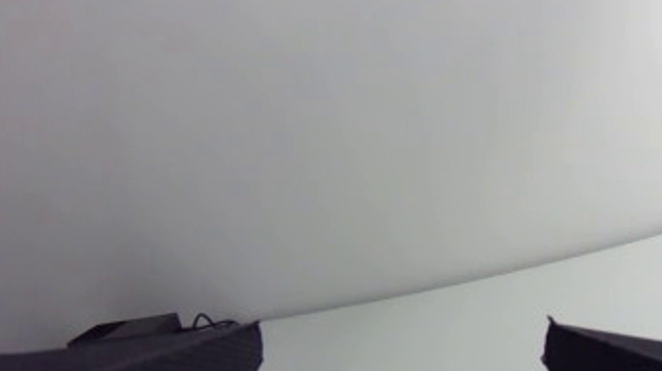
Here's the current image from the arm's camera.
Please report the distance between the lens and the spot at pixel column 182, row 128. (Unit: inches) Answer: 33.0 in.
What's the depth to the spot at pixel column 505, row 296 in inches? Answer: 25.0 in.
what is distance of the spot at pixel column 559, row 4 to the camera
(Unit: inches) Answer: 27.0 in.
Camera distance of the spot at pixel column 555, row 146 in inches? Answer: 28.1 in.
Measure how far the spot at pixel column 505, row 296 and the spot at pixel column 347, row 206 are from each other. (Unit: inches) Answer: 12.2 in.
